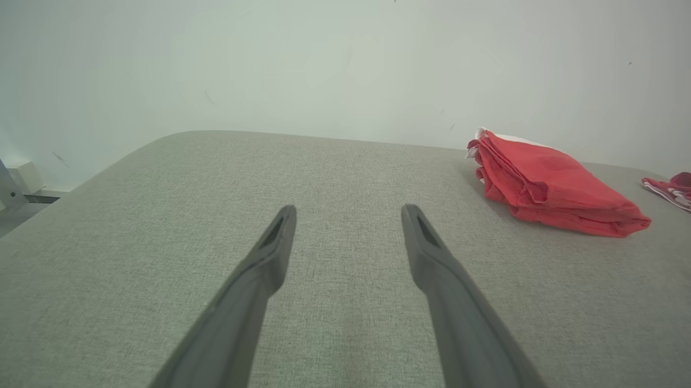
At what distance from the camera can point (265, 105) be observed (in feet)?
2.039

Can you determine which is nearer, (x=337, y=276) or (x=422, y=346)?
(x=422, y=346)

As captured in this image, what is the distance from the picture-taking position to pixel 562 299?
0.216m

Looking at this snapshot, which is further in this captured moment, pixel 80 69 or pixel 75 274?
pixel 80 69

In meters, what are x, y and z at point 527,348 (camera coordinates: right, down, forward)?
(0.131, 0.105, 0.183)

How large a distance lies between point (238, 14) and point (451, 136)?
0.556 meters

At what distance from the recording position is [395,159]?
0.407 meters

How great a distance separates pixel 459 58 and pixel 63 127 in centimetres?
101.0

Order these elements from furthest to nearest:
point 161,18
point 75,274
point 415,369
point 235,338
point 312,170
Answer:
1. point 161,18
2. point 312,170
3. point 75,274
4. point 415,369
5. point 235,338

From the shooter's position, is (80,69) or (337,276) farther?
(80,69)

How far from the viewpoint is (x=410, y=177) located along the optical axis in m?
0.350

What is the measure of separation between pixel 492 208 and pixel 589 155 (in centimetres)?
62.7

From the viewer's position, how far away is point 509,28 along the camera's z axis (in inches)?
21.07

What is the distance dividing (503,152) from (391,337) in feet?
0.862

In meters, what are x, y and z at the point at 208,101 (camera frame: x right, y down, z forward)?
(-0.334, -0.249, 0.615)

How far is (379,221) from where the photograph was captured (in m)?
0.270

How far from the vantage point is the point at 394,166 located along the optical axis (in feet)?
1.253

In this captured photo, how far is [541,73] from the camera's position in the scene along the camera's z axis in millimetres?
580

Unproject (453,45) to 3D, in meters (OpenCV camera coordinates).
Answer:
(0.230, -0.347, 0.554)

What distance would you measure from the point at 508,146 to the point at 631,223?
154 mm

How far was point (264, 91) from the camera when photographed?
605mm

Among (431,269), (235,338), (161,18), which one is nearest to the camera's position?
(235,338)

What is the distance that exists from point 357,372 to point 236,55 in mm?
646
